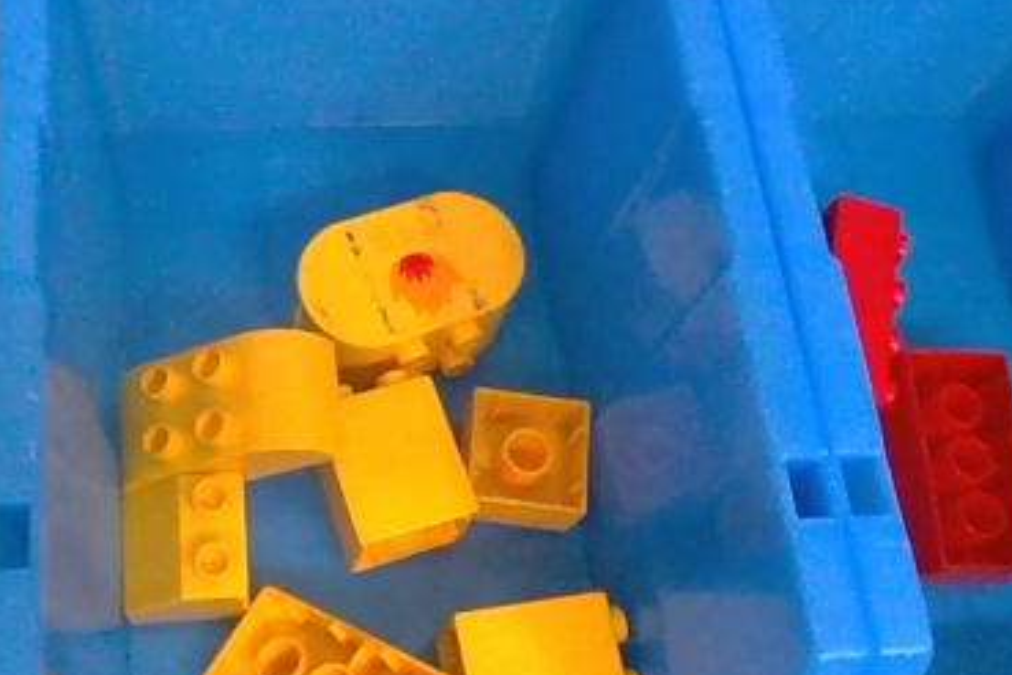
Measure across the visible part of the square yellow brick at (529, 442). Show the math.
Physical size ≈ 3.6 cm
Edge pixels: (522, 525), (534, 394)
Size in the image = √((534 − 522)² + (525 − 394)²) = 132 px
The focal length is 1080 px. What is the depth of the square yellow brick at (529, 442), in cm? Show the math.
Depth = focal length × physical size / size in the image = 1080 × 3.6 / 132 = 29.5 cm
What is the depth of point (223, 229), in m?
0.324
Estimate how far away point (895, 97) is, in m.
0.346
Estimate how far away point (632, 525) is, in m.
0.267
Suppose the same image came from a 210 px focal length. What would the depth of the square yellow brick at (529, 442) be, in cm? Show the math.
Depth = focal length × physical size / size in the image = 210 × 3.6 / 132 = 5.7 cm
